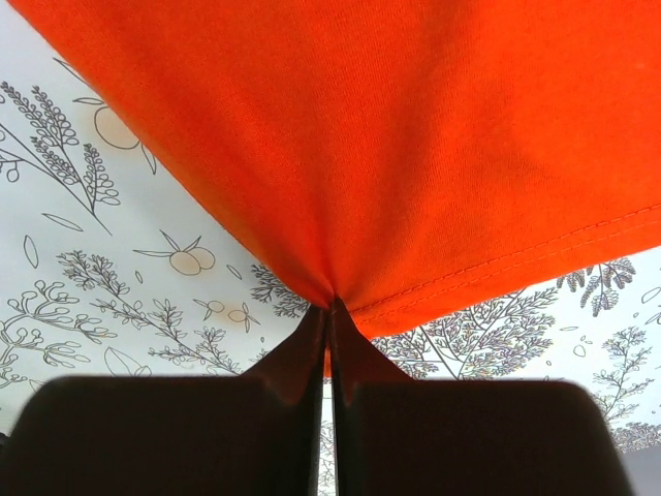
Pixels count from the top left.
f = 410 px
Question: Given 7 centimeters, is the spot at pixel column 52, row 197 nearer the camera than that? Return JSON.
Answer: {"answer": false}

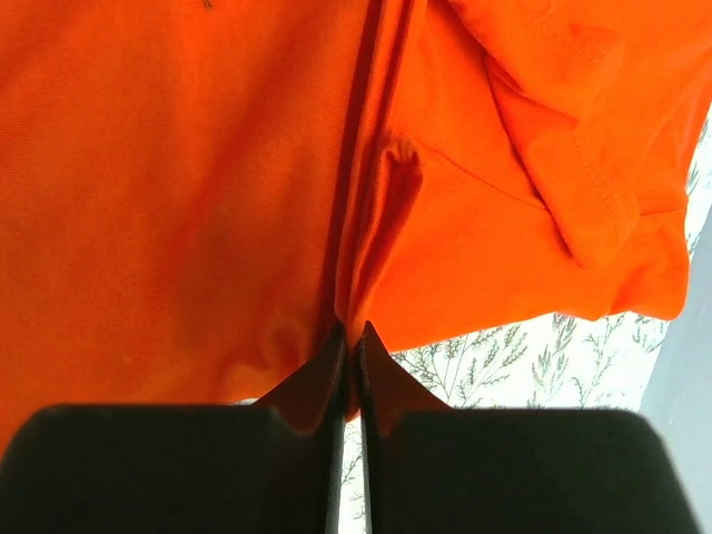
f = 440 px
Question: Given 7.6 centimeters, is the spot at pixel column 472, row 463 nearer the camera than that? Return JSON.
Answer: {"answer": true}

